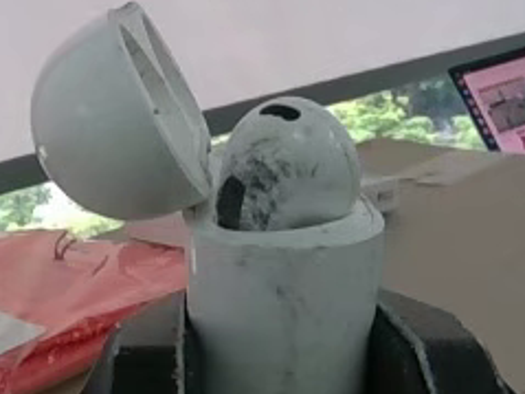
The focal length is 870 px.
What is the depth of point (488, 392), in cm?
7.3
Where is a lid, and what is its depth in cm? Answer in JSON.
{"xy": [121, 135], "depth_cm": 8.0}
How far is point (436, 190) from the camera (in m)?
0.638
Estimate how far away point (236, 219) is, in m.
0.084
